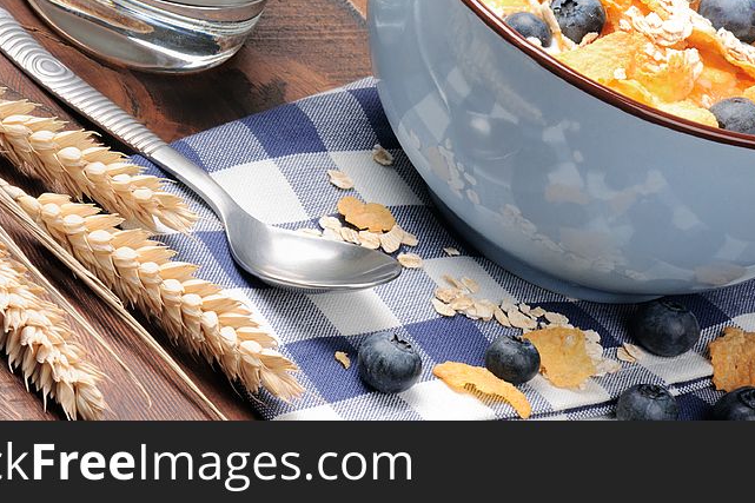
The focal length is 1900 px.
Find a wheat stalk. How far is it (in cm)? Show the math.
Location: (166, 291)
Endpoints: (8, 185), (300, 390)
Size in pixels = sqrt((300 - 8)^2 + (390 - 185)^2) = 357 px
Actual size ≈ 7.4 cm
Distance from the camera = focal length * actual size / size in pixels = 1900 * 7.4 / 357 = 39.4 cm
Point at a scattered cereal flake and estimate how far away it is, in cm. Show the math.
Location: (482, 384)
Endpoints: (436, 365), (529, 405)
Size in pixels = sqrt((529 - 436)^2 + (405 - 365)^2) = 101 px
Actual size ≈ 2.2 cm
Distance from the camera = focal length * actual size / size in pixels = 1900 * 2.2 / 101 = 41.4 cm
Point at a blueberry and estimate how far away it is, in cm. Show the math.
Location: (664, 328)
Endpoints: (631, 319), (699, 335)
Size in pixels = sqrt((699 - 631)^2 + (335 - 319)^2) = 70 px
Actual size ≈ 1.6 cm
Distance from the camera = focal length * actual size / size in pixels = 1900 * 1.6 / 70 = 43.4 cm
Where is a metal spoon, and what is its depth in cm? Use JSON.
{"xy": [240, 225], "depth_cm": 43.1}
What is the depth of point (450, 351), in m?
0.429
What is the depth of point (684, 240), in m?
0.420
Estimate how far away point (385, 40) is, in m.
0.444
